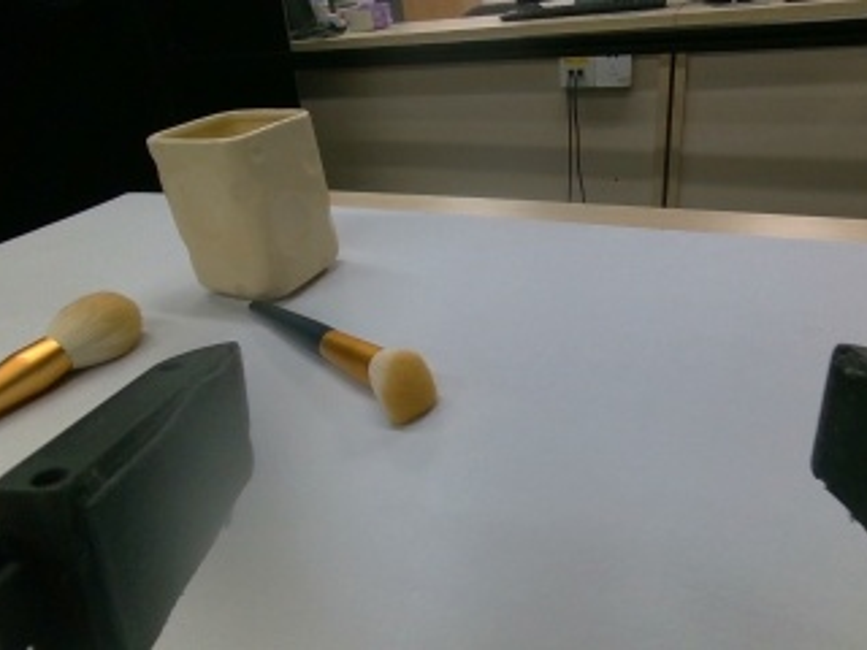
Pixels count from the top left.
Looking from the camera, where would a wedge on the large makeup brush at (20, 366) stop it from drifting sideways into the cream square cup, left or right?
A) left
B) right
B
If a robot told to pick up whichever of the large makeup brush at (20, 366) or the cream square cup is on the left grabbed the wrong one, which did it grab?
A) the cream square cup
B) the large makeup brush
A
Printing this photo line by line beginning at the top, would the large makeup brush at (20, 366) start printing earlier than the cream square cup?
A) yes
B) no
B
